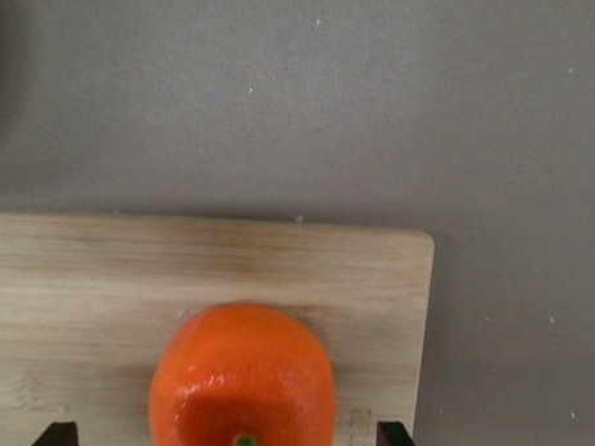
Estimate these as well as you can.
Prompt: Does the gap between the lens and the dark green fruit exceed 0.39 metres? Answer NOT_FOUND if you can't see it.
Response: NOT_FOUND

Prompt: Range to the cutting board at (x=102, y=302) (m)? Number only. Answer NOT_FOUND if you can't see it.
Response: 0.22

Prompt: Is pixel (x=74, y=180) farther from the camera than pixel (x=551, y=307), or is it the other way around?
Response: pixel (x=551, y=307)

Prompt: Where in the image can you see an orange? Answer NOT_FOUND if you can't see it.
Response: (x=245, y=402)

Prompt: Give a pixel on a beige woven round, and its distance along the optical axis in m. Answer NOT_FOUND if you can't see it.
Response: NOT_FOUND

